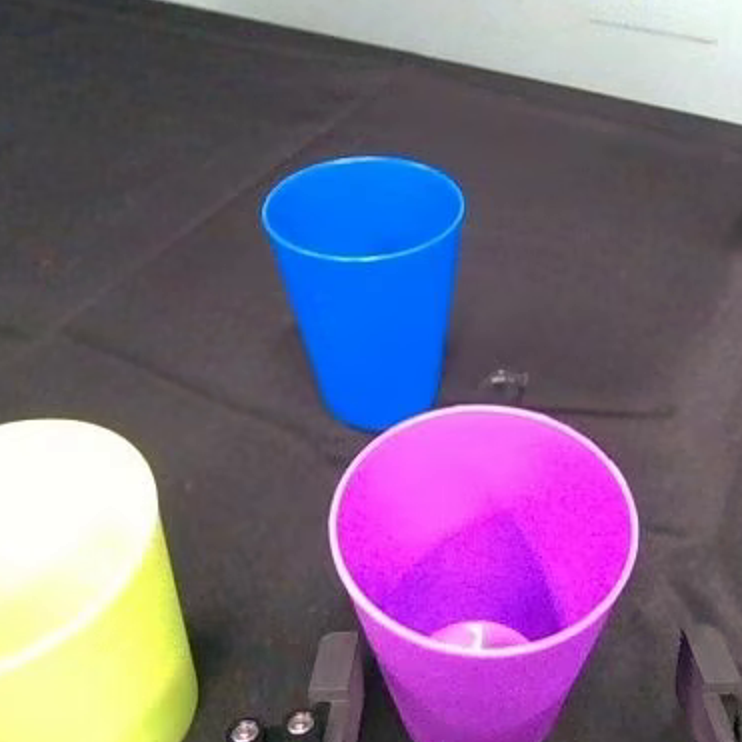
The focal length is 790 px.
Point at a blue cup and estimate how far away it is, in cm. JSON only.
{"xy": [365, 287], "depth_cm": 23.7}
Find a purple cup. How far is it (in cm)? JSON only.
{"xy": [483, 579], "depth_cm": 22.1}
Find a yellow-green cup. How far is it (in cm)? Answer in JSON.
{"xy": [13, 599], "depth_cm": 19.9}
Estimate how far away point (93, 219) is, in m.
0.395
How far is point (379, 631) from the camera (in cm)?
16.1
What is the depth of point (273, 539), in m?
0.258
